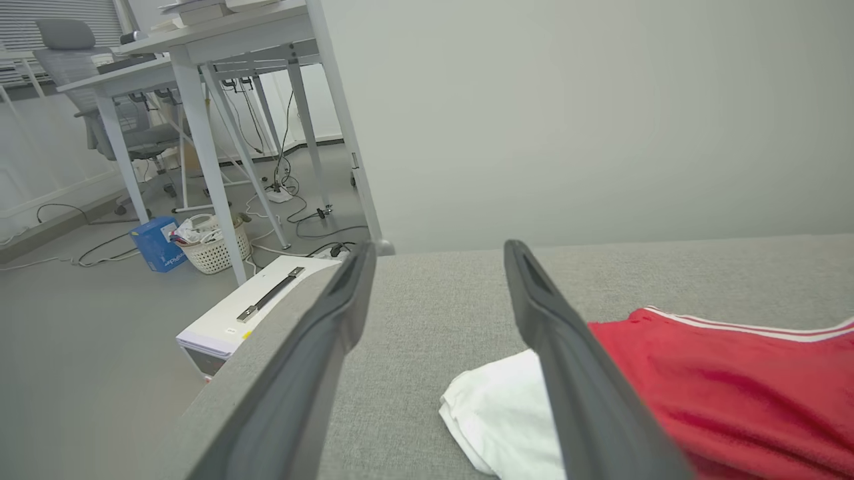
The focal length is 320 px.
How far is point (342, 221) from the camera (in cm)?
152.9
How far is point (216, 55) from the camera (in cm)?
77.4
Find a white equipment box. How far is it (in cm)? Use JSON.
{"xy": [217, 332], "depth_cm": 67.2}
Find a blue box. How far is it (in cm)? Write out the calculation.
Location: (164, 255)
Edge pixels: (149, 221), (173, 268)
Size in the image = √((173 - 149)² + (268 - 221)²) = 53 px
True size ≈ 21.2 cm
Depth = focal length × true size / size in the image = 320 × 21.2 / 53 = 128.0 cm
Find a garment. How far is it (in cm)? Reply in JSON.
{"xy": [742, 385], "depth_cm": 19.2}
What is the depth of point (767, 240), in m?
0.38
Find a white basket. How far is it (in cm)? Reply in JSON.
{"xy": [205, 254], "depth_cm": 121.8}
